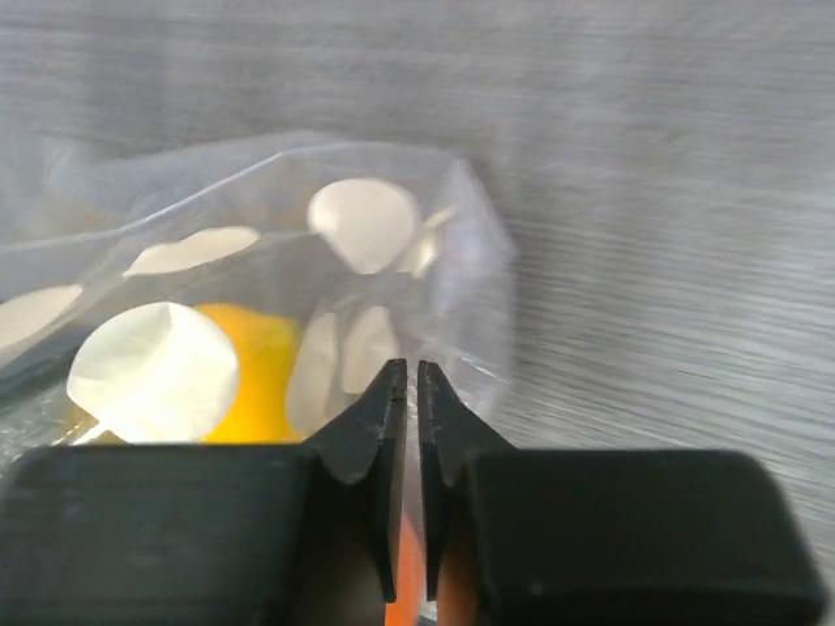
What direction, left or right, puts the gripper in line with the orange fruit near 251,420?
I'm going with left.
